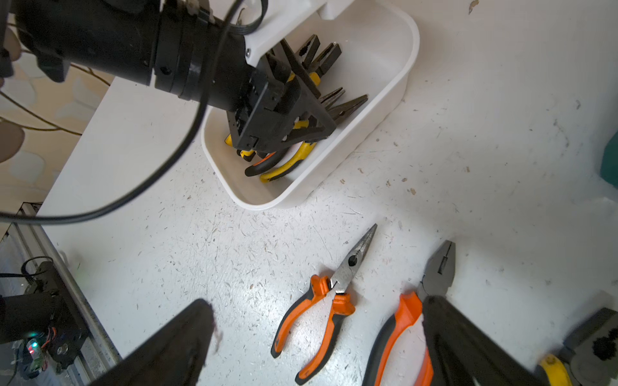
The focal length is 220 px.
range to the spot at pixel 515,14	0.24m
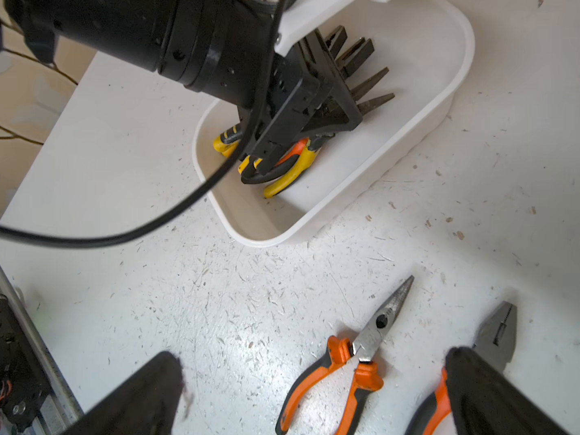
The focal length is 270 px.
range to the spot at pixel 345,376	0.23m
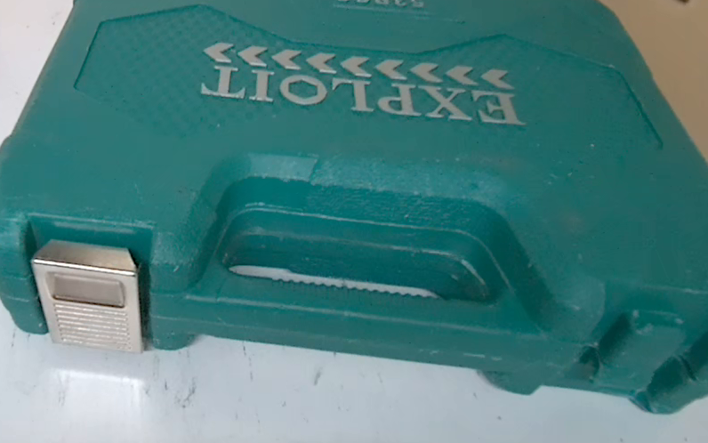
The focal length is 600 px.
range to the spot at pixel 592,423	0.23m
